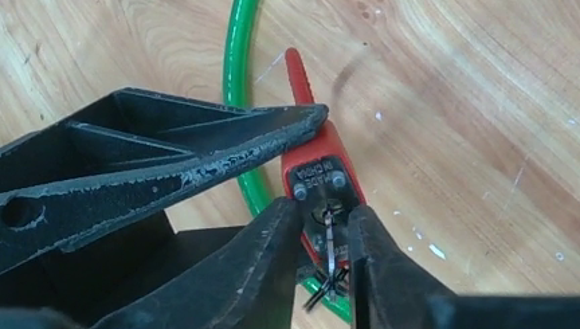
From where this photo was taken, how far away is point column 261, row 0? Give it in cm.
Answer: 31.8
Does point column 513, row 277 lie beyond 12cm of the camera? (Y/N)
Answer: Y
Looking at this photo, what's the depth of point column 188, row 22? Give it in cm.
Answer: 34.9
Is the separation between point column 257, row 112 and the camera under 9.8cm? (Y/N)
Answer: N
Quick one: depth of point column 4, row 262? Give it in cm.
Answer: 14.5
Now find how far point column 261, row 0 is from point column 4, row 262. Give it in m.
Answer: 0.213
